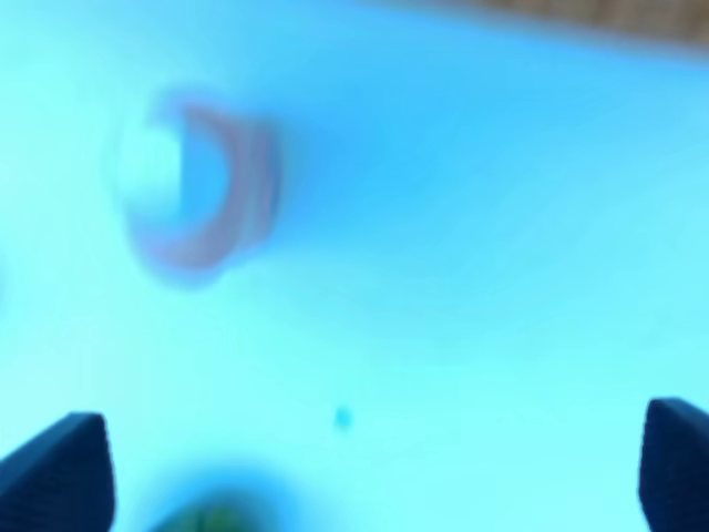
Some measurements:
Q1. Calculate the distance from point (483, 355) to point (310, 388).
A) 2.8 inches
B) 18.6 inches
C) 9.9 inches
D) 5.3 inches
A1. A)

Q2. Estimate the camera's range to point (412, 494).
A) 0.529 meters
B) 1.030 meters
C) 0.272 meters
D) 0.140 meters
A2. C)

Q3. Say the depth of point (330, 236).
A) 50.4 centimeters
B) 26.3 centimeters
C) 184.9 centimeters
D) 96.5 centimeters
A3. B)

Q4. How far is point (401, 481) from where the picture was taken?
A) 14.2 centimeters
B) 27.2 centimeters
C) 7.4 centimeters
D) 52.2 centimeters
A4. B)

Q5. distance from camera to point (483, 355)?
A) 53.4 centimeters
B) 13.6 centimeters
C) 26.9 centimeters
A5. C)

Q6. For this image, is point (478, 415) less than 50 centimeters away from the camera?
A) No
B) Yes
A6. B)

